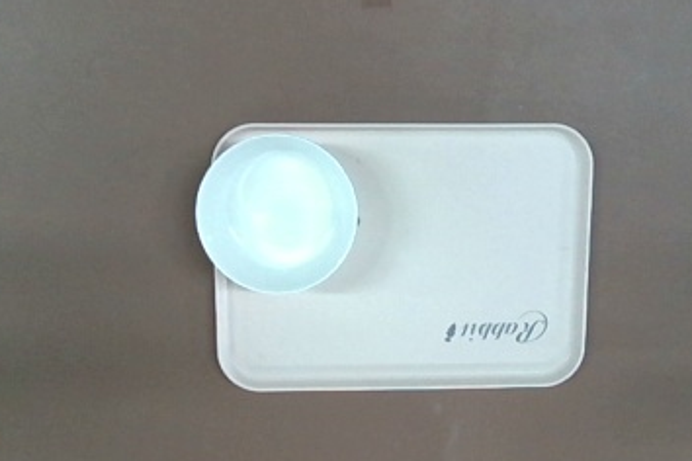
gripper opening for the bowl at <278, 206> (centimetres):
12.0
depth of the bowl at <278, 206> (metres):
0.594
